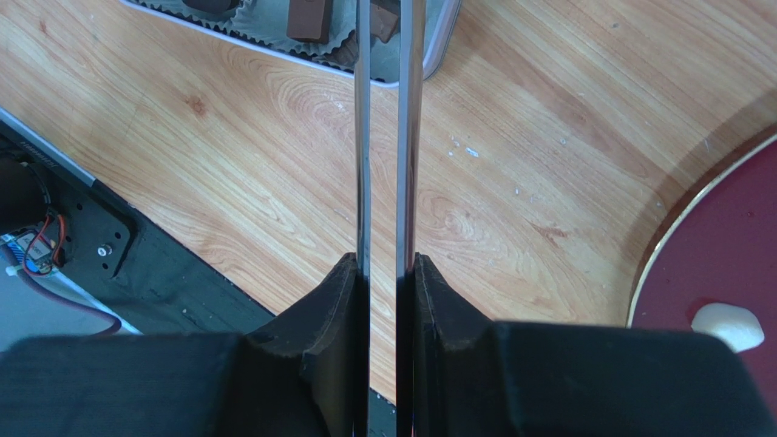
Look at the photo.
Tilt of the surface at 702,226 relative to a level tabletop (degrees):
2
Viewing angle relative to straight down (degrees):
25
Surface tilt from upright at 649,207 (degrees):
90
